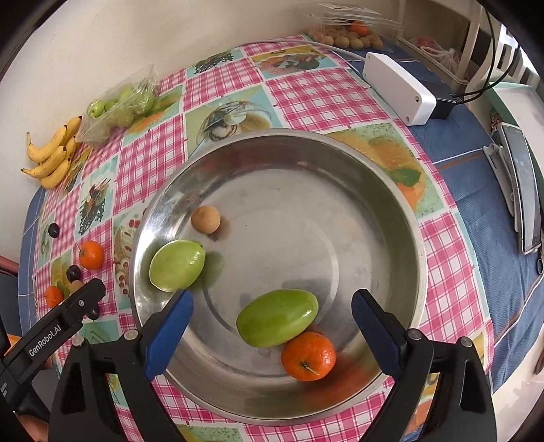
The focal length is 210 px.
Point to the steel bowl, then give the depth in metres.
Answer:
[340,190], 0.167 metres

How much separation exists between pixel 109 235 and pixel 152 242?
10.8 cm

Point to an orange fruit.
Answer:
(307,355)

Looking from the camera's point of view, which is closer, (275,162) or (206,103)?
(275,162)

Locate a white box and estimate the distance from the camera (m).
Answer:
[397, 88], 0.166 m

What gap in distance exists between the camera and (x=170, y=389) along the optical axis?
145mm

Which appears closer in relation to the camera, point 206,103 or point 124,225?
point 124,225

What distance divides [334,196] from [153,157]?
0.23 m

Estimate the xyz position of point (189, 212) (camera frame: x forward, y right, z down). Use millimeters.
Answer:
(186, -77, -20)

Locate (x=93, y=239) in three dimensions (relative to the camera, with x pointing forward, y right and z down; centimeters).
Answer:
(21.5, -25.0, 0.8)

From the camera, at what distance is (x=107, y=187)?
0.782ft

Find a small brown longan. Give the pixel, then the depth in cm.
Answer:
(205, 219), 16.9 cm

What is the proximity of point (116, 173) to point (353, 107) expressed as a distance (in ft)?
1.11

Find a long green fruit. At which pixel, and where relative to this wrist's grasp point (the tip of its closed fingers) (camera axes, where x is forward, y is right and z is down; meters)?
(277, 317), offset (-0.006, 0.003, 0.016)

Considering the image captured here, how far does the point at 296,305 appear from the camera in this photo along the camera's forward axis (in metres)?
0.13

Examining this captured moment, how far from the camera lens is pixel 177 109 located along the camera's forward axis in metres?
0.25

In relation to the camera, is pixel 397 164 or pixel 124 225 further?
pixel 124 225

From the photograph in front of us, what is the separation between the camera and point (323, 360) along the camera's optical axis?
0.371 ft

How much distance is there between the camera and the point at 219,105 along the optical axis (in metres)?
0.23

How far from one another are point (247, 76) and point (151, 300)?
0.32 m

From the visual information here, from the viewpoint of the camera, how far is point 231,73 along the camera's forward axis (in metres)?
0.26

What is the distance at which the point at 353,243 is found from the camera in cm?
15.8
